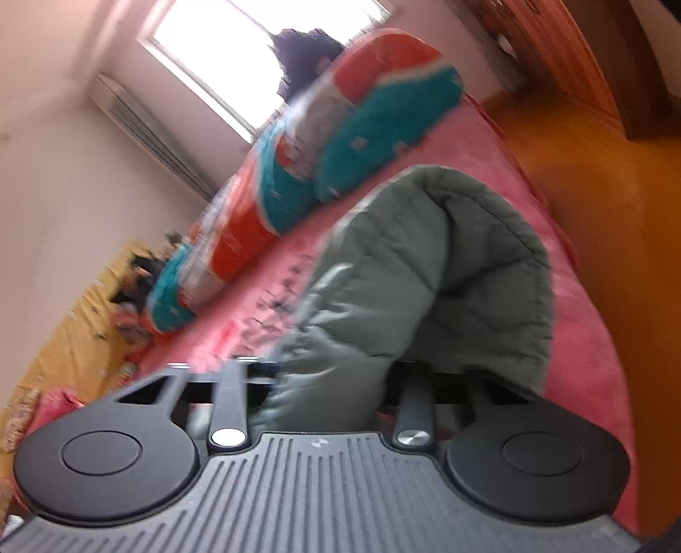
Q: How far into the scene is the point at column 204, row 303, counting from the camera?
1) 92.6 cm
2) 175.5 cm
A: 1
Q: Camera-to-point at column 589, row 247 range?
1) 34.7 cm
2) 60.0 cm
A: 2
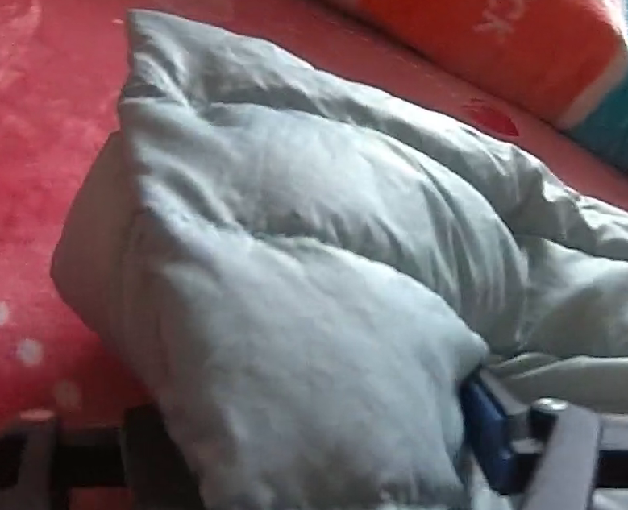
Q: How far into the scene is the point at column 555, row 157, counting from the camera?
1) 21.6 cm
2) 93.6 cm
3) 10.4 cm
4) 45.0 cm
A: 4
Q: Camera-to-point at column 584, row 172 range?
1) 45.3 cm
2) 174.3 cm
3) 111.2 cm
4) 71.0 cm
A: 1
